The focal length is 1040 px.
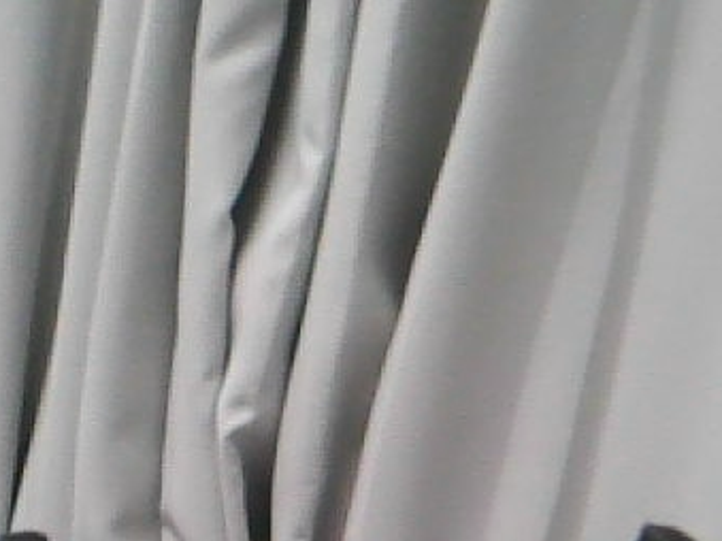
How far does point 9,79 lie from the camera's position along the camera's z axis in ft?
2.210

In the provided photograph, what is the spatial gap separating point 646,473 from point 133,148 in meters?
0.349

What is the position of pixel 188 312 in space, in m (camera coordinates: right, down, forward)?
(-0.102, 0.025, 0.614)

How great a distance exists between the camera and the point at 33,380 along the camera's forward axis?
71.0 centimetres

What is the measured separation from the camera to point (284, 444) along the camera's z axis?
23.85 inches

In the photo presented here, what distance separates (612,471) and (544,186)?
16.3 centimetres

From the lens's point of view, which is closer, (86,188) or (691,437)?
(691,437)

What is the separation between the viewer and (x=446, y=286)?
576 millimetres

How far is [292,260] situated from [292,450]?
0.363 feet

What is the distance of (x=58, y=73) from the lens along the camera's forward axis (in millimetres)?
688

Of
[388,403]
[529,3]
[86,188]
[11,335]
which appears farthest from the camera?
[11,335]

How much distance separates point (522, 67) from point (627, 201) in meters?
0.092

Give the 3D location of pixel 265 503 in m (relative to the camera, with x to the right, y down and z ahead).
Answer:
(-0.058, 0.141, 0.623)

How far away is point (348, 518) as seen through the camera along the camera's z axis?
60.7 cm

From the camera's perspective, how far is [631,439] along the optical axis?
57.3 cm

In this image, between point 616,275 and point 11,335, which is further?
point 11,335

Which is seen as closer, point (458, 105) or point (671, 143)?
point (671, 143)

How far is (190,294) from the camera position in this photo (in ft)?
2.008

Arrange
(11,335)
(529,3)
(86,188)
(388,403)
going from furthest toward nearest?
(11,335) → (86,188) → (388,403) → (529,3)

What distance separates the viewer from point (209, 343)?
2.003 ft

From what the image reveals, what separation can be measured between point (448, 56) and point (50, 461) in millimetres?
361

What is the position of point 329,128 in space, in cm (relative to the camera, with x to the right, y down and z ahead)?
(-1.8, -7.9, 58.9)

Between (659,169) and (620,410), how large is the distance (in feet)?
0.435
